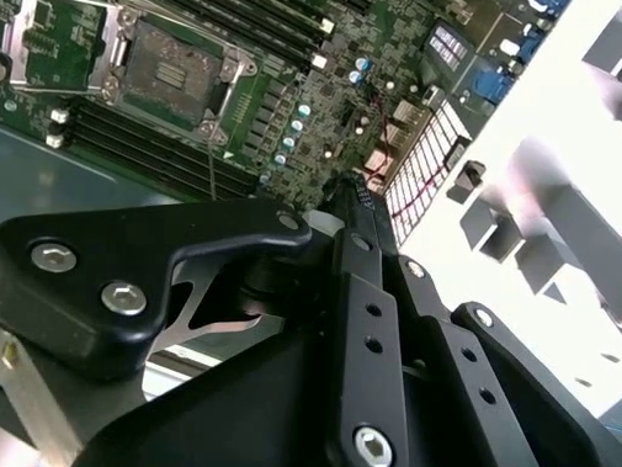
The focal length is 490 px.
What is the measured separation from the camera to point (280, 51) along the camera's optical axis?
12.74 inches

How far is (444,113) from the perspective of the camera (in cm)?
28.6

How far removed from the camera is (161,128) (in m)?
0.356

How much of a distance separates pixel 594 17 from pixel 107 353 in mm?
186

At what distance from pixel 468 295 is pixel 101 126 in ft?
1.105

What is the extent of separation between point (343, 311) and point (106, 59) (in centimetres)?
30.4

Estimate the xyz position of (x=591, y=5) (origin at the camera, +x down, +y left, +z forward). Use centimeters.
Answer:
(-7.9, -9.7, 16.6)

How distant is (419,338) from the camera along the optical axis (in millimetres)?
104

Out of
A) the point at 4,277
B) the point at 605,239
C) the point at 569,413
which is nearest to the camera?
the point at 4,277

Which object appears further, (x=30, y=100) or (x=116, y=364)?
(x=30, y=100)

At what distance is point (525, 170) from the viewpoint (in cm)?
37.4

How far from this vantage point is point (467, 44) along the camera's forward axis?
0.233 m

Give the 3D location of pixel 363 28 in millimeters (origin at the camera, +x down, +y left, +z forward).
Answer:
(-132, -34, 314)

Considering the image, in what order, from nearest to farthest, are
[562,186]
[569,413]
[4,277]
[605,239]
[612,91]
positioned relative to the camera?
[4,277], [569,413], [605,239], [612,91], [562,186]

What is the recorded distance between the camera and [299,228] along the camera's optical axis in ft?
0.380

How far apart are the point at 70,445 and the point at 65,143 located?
336mm

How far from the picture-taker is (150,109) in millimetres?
348

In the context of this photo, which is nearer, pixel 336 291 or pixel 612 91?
pixel 336 291

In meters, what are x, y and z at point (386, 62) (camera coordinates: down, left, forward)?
(-0.114, -0.050, 0.325)

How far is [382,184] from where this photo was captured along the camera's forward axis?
0.336 meters

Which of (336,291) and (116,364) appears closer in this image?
(116,364)

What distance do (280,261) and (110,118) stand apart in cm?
29.3

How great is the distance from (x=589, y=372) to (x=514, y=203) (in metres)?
0.229
